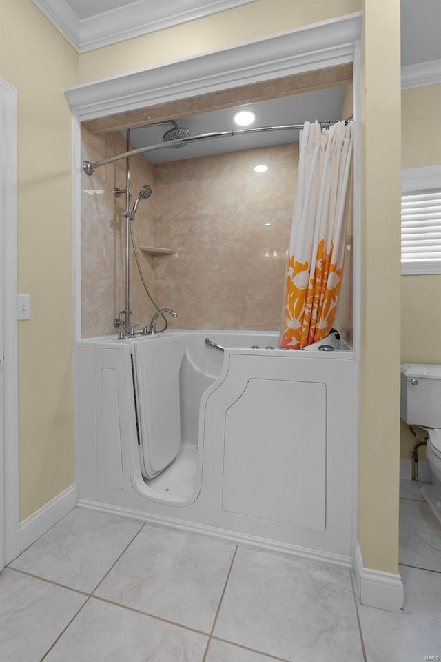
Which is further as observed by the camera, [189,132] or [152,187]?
[152,187]

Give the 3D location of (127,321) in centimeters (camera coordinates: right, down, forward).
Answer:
(-61, -6, 202)

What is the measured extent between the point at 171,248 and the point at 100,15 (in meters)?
1.35

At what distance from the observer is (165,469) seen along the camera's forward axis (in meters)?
1.81

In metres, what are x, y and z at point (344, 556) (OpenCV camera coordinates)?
(0.50, 0.90, 1.23)

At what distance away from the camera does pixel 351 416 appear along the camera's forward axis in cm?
121

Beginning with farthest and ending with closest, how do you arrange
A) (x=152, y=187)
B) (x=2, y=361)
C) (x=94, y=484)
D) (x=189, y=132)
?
(x=152, y=187)
(x=189, y=132)
(x=94, y=484)
(x=2, y=361)

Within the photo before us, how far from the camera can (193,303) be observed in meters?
2.46

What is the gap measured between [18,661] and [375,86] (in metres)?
2.09

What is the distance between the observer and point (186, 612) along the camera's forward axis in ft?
3.42

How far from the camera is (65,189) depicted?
1.57 metres

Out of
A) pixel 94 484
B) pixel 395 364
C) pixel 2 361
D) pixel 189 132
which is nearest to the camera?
pixel 395 364

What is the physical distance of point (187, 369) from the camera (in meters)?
2.22

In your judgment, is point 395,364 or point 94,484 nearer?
point 395,364

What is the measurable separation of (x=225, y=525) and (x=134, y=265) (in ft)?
5.75

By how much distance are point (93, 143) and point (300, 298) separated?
4.92ft

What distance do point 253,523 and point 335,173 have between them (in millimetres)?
1565

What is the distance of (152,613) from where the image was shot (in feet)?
3.41

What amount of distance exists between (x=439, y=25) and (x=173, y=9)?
4.34 ft

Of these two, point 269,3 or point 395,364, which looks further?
point 269,3

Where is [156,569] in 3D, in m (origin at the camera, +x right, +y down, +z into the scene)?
(-0.26, 0.95, 1.22)

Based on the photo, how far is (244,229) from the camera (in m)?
2.34

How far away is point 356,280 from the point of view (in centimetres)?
122
